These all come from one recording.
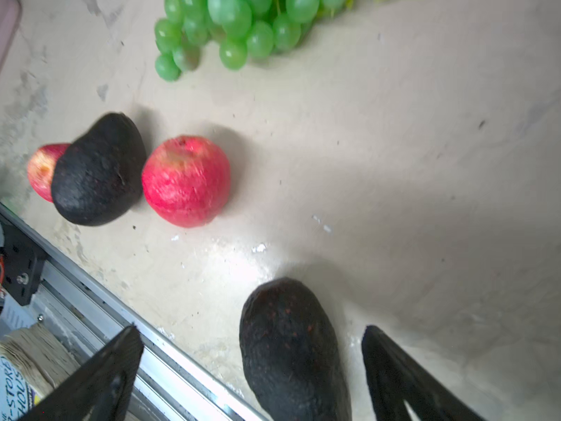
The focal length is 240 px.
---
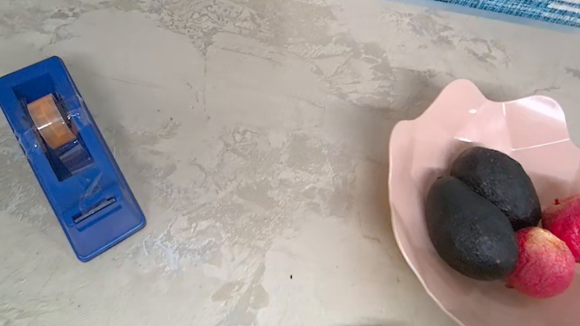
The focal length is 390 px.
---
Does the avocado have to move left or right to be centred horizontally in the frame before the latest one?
right
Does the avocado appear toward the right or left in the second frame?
right
